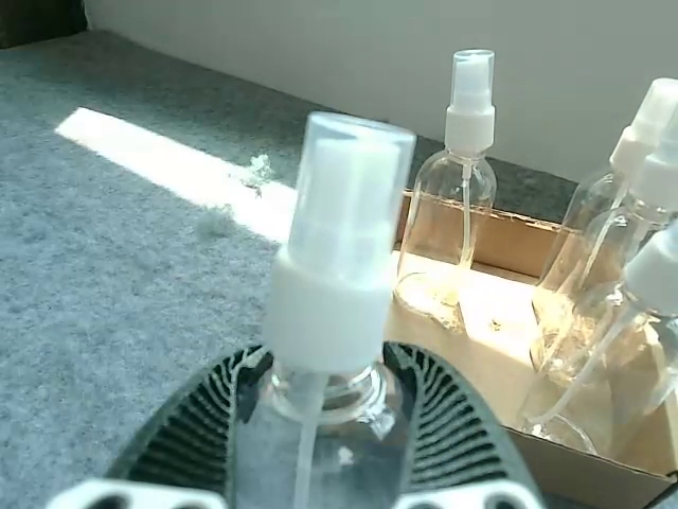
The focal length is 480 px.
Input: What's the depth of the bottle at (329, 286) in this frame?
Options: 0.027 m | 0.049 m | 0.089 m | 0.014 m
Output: 0.089 m
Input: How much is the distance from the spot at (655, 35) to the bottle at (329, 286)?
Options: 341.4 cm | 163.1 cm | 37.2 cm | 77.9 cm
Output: 37.2 cm
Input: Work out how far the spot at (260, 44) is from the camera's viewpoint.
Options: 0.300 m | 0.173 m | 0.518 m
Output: 0.518 m
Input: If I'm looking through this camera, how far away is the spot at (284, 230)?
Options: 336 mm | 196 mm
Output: 336 mm
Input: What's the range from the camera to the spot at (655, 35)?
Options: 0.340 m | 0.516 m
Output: 0.340 m
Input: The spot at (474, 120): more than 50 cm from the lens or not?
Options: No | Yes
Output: No
